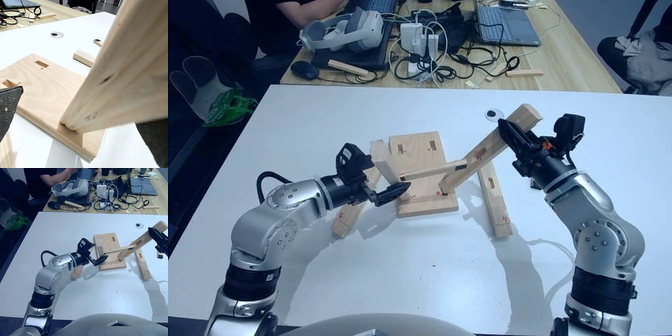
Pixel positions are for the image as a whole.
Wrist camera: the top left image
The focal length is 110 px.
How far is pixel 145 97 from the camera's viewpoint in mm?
66

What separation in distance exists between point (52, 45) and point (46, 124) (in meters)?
0.30

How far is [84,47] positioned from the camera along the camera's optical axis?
0.42m

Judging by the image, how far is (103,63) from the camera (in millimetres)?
66

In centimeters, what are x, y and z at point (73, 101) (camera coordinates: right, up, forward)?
(-1.0, -1.7, 10.1)

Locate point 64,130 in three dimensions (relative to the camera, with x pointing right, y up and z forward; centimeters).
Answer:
(-2.9, -6.8, 15.3)

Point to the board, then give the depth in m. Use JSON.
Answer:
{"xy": [43, 80], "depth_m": 0.206}

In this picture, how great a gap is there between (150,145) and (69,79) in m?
0.17

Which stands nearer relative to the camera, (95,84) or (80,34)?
(95,84)

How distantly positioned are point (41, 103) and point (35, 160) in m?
0.08

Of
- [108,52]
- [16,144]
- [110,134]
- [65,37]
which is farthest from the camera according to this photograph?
[65,37]

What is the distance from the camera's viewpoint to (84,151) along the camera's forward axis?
0.480ft

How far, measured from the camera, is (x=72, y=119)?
107mm

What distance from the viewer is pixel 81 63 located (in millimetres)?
335

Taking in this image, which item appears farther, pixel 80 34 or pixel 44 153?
pixel 80 34

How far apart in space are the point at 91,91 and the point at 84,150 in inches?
4.38

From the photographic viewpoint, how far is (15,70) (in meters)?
0.18

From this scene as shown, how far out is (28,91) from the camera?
0.16 metres
